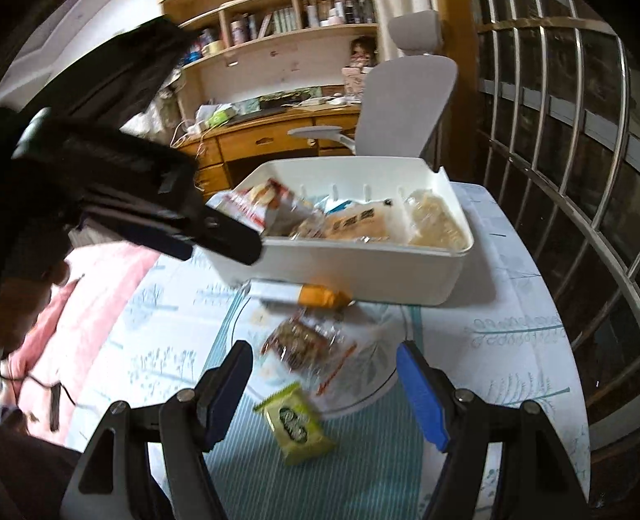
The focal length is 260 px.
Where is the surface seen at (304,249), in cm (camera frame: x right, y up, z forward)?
(-1.6, 1.1, 24.8)

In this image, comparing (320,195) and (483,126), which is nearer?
(320,195)

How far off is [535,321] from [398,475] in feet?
0.776

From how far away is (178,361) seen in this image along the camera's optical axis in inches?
10.02

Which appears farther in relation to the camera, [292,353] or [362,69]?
[362,69]

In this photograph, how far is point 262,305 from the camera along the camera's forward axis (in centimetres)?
30.4

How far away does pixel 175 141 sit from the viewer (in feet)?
4.136

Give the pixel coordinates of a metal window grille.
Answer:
(572,199)

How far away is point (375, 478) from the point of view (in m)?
0.144

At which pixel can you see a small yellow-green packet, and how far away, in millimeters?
[294, 423], 180 millimeters

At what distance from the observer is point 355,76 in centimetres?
115.2

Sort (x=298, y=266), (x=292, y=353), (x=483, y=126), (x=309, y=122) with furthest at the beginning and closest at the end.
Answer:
1. (x=309, y=122)
2. (x=483, y=126)
3. (x=298, y=266)
4. (x=292, y=353)

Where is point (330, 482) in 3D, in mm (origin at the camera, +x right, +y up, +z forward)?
(8, -178, 146)

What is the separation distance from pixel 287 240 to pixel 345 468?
0.215 meters

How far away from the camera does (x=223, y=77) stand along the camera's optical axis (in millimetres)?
1273

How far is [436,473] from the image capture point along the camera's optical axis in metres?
0.136

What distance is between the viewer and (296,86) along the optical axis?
52.45 inches

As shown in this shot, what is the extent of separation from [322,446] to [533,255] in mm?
593

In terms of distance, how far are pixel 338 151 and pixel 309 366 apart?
1.074 meters
